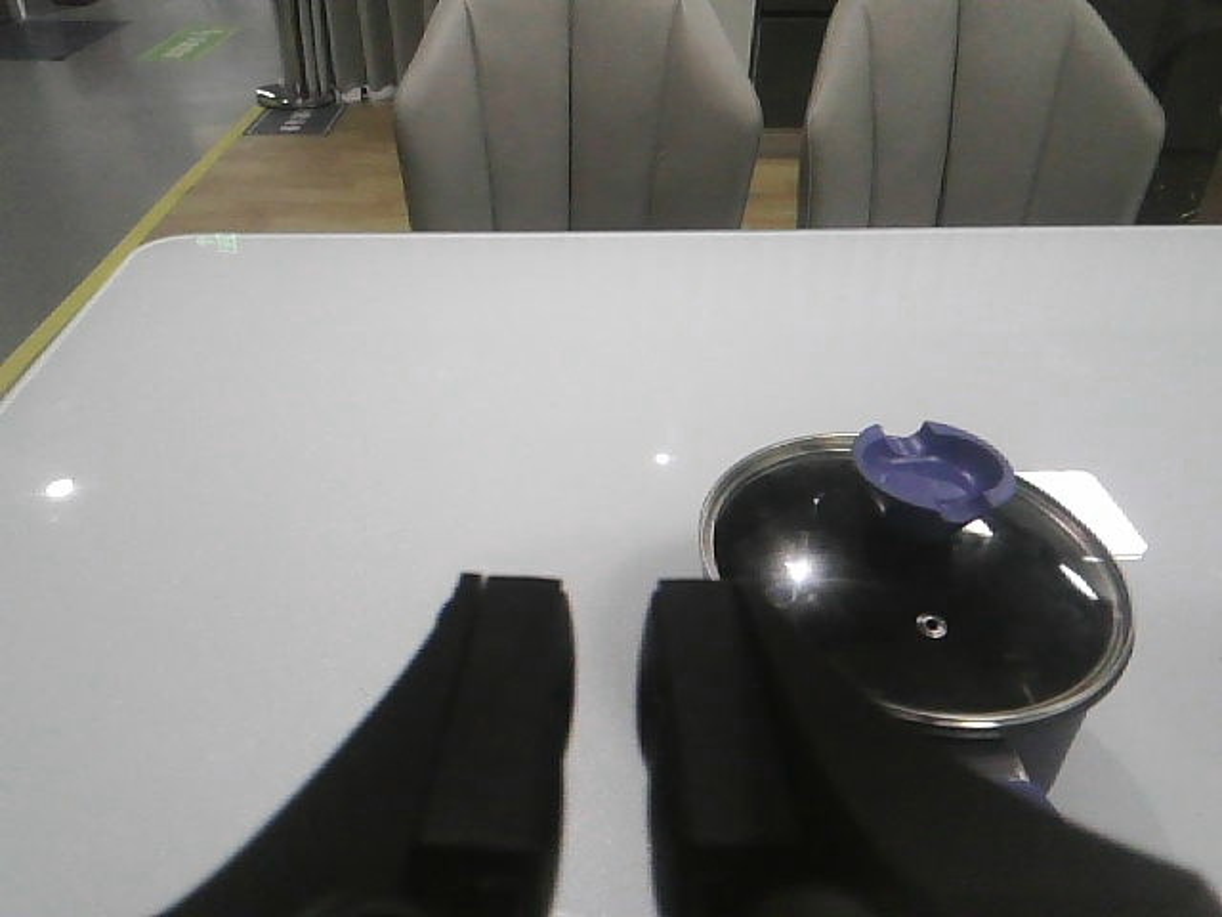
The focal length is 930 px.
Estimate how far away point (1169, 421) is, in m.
0.634
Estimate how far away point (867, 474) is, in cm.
35.0
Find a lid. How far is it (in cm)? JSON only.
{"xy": [990, 625], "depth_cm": 34.8}
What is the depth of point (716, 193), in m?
1.247
